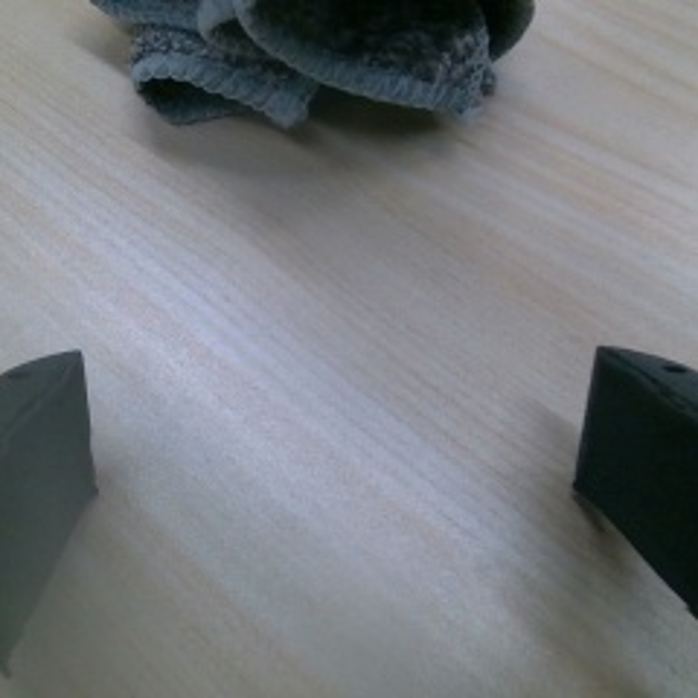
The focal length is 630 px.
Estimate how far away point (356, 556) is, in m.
0.096
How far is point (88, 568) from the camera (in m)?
0.096
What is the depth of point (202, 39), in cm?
13.1
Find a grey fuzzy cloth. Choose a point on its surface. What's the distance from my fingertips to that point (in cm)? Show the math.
Where the fingertips would meet: pixel (331, 385), depth: about 11.2 cm
Grey fuzzy cloth: pixel (234, 56), depth: about 12.6 cm
Forward = object depth - fingertip depth = 12.6 - 11.2 = 1.4 cm
Right of the fingertips: about -1.8 cm
Down from the fingertips: about -6.5 cm
Total distance = sqrt(forward^2 + right^2 + down^2) = sqrt(1.4^2 + (-1.8)^2 + (-6.5)^2) = 6.9 cm
